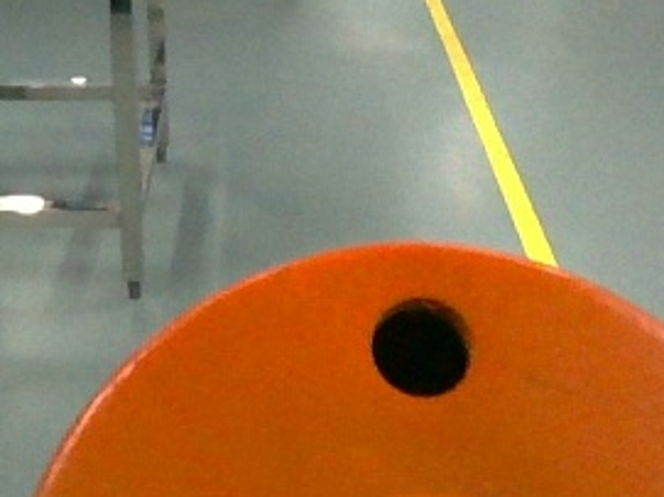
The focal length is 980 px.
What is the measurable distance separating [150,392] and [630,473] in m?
0.037

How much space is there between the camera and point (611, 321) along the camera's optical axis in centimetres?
7.9

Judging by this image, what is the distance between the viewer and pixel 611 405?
7.8cm

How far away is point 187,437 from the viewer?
7.7 cm

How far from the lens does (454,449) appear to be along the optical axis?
78mm

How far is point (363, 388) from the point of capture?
0.260 feet

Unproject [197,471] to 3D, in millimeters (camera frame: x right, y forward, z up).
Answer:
(-11, 76, -17)

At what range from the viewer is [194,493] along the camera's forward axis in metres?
0.075

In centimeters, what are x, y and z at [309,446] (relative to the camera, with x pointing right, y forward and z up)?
(-0.2, 7.8, -1.6)

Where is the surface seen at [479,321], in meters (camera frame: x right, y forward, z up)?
(0.011, 0.079, -0.006)

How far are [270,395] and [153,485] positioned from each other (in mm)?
12

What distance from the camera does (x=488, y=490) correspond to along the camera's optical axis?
0.253 ft

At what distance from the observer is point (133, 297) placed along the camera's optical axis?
1879mm

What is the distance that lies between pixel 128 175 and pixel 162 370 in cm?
169.3

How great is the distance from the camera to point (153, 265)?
1.980 m
